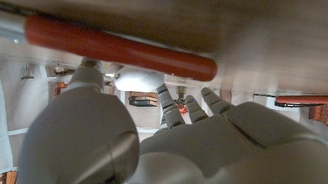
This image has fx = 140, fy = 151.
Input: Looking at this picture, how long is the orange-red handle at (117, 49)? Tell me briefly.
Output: It's about 85 mm long.
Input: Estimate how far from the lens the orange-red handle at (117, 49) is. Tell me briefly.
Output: The orange-red handle at (117, 49) sits about 59 mm away.
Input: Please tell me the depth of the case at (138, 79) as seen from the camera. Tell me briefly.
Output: Around 140 mm.
